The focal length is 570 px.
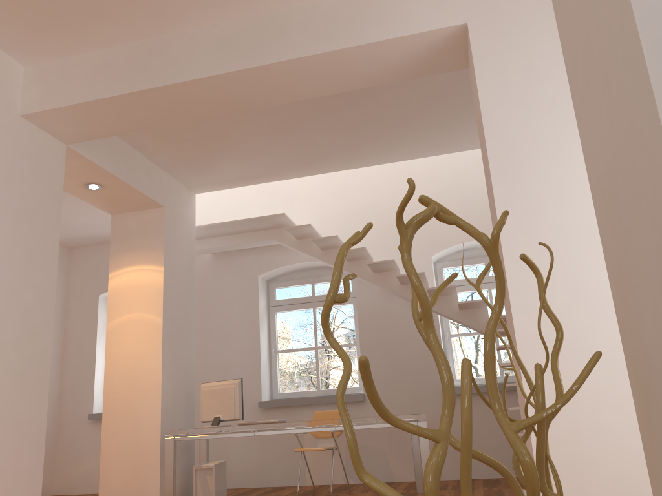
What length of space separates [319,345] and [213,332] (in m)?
2.28

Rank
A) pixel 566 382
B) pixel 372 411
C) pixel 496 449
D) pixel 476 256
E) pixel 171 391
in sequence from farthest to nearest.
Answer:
pixel 476 256 → pixel 372 411 → pixel 496 449 → pixel 171 391 → pixel 566 382

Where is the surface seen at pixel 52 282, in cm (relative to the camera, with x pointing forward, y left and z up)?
(422, 205, -25)

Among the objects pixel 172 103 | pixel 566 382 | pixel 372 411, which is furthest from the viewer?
pixel 372 411

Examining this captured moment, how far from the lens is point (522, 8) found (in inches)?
133

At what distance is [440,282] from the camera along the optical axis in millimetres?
7362

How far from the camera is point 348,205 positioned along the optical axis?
759 centimetres

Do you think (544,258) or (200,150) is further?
(200,150)

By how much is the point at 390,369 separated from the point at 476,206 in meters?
2.28

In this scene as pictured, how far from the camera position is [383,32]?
11.7ft

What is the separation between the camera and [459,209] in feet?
23.7

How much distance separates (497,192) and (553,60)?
0.84m

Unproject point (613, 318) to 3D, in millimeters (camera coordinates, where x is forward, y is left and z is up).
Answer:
(2821, -1389, -348)

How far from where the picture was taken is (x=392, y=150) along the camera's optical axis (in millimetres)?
5969

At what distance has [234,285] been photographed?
7688mm

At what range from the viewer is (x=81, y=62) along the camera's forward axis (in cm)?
410

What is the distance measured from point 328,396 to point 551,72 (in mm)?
4804

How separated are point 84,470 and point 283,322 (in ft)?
11.9

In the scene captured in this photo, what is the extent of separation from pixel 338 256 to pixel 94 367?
8.01m

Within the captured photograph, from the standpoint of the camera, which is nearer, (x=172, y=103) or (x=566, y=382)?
(x=566, y=382)

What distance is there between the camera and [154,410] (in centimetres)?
545

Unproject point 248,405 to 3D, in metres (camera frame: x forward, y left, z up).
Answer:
(7.22, 1.04, -1.99)

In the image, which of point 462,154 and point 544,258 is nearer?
point 544,258
